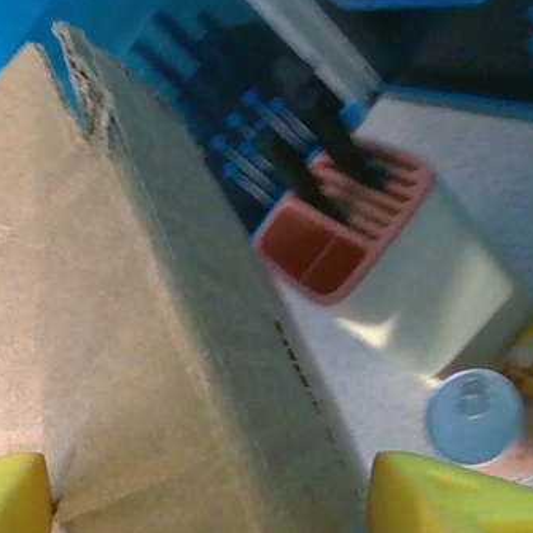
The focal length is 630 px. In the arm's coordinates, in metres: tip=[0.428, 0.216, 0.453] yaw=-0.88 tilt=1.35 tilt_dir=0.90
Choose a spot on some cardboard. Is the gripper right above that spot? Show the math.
Cardboard: at (113, 334)
Going straight down, the gripper lands at: (208, 484)
Error right in the image ≈ -0.002 m
Error up in the image ≈ 0.018 m
Image right, in the arm's axes = (cos(yaw), sin(yaw)) = (cos(-0.88), sin(-0.88)) = (0.637, -0.771)
Image up, in the arm's axes = (-sin(yaw), cos(yaw)) = (0.771, 0.637)
Move = error right × image right + error up × image up = -0.002 × (0.637, -0.771) + 0.018 × (0.771, 0.637) = (0.013, 0.013) m
Goal = tip + move = (0.428, 0.216) + (0.013, 0.013) = (0.441, 0.229) m
Distance to move = √(0.013² + 0.013²) = 0.018 m
Lined up (within 0.02 m)? 0.018 < 0.02, so yes
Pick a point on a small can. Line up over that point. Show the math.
Small can: at (481, 430)
Going straight down, the gripper lands at: (208, 484)
Error right in the image ≈ -0.068 m (measured in the arm's xy plane; from this camera angle, the point appears right of the landing spot)
Error up in the image ≈ 0.197 m
Image right, in the arm's axes = (cos(yaw), sin(yaw)) = (cos(-0.88), sin(-0.88)) = (0.637, -0.771)
Image up, in the arm's axes = (-sin(yaw), cos(yaw)) = (0.771, 0.637)
Move = error right × image right + error up × image up = -0.068 × (0.637, -0.771) + 0.197 × (0.771, 0.637) = (0.109, 0.178) m
Goal = tip + move = (0.428, 0.216) + (0.109, 0.178) = (0.537, 0.394) m
Distance to move = √(0.109² + 0.178²) = 0.209 m
Lined up before the move (within 0.02 m)? 0.209 ≥ 0.02, so no
